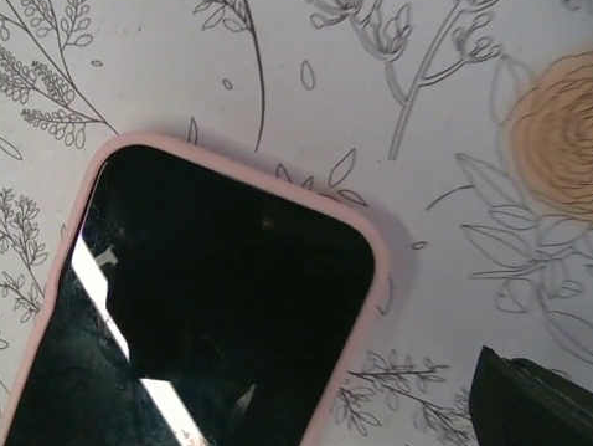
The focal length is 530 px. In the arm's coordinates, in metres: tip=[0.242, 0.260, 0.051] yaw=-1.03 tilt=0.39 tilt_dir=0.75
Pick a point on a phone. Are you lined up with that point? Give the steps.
Phone: at (195, 312)
Going straight down, the gripper lands at: (250, 341)
Offset right in the image ≈ -0.013 m
Offset up in the image ≈ 0.007 m
Image right, in the arm's axes = (cos(yaw), sin(yaw)) = (cos(-1.03), sin(-1.03)) = (0.515, -0.857)
Image up, in the arm's axes = (-sin(yaw), cos(yaw)) = (0.857, 0.515)
Move = offset right × image right + offset up × image up = -0.013 × (0.515, -0.857) + 0.007 × (0.857, 0.515) = (-0.001, 0.015) m
Goal = tip + move = (0.242, 0.260) + (-0.001, 0.015) = (0.241, 0.275) m
Distance to move = √((-0.001)² + 0.015²) = 0.015 m
Lined up (within 0.02 m)? 0.015 < 0.02, so yes
